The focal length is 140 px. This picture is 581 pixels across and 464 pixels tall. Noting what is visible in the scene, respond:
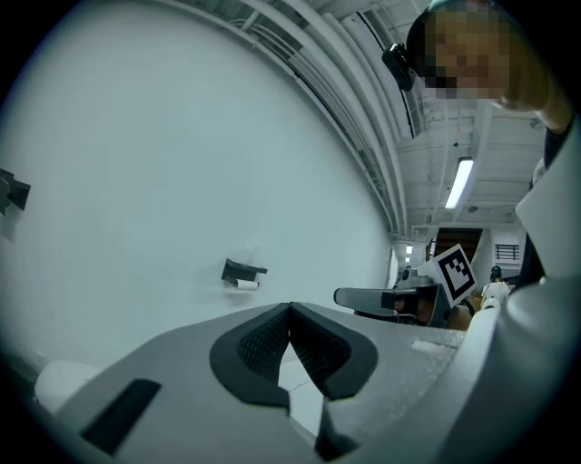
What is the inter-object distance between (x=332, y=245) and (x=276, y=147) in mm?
941

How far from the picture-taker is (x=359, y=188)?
1.793 metres

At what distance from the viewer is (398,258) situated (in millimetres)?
5862

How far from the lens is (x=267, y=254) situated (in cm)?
75.1

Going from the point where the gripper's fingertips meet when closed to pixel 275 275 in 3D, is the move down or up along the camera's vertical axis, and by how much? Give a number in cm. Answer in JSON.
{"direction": "down", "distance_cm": 21.0}

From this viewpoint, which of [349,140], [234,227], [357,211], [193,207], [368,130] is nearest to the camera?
[193,207]

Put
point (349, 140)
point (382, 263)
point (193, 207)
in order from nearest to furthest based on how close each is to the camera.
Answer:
1. point (193, 207)
2. point (349, 140)
3. point (382, 263)

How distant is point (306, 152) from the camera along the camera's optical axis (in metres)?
0.987

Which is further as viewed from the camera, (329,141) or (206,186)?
(329,141)

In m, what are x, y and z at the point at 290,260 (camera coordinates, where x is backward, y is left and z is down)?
(-0.871, -0.002, 0.188)

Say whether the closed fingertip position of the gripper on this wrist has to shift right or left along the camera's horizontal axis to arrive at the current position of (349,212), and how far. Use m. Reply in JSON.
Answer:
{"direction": "right", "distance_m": 0.671}

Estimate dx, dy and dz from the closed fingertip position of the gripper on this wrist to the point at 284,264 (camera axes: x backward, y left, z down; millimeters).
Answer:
(-724, 45, 150)

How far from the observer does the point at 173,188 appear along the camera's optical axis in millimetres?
431

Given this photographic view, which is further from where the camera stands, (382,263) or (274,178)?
(382,263)

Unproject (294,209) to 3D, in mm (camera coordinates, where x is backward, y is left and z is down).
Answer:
(-894, -26, -145)

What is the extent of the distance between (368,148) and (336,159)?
0.606 metres

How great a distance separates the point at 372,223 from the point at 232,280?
2.498 meters

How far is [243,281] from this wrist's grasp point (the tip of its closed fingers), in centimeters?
50.2

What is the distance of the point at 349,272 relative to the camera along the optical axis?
1.560 metres

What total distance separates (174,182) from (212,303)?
1.779 ft

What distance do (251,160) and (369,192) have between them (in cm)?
219.9

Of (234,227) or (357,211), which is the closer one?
(234,227)

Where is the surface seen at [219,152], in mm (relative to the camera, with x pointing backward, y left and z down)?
(-550, 336, -373)

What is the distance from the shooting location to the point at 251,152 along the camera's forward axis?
0.666 m

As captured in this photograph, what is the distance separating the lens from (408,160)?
5.343 feet

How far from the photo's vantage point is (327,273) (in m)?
1.183

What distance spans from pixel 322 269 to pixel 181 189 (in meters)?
1.104
